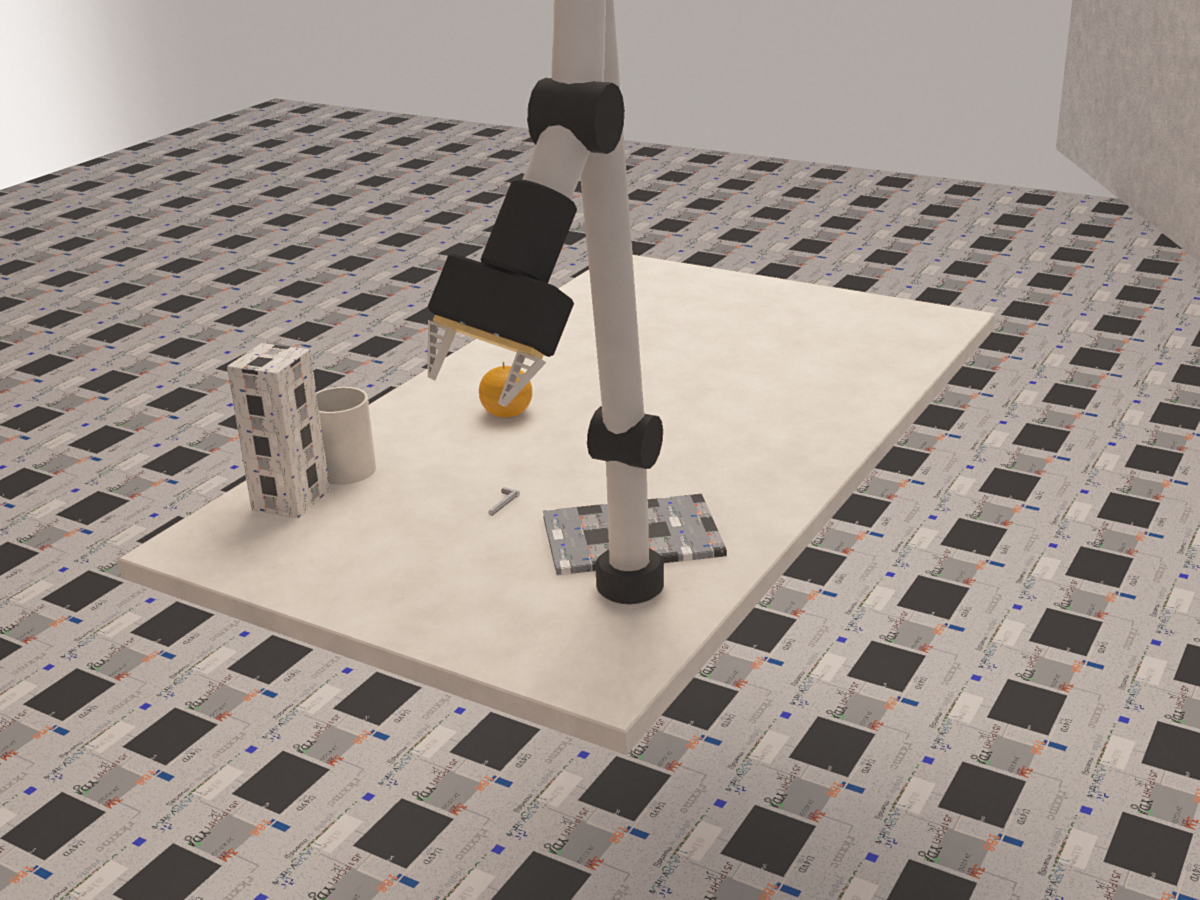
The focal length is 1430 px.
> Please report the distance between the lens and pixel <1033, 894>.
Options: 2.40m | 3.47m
2.40m
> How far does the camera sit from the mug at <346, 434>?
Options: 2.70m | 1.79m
1.79m
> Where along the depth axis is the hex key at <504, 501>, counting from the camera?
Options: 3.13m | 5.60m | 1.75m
1.75m
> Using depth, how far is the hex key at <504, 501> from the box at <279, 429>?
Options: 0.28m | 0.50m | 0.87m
0.28m
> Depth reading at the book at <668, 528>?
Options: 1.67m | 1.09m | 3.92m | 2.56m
1.67m
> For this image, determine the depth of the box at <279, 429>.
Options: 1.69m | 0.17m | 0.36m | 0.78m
1.69m
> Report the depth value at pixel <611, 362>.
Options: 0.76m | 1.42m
1.42m
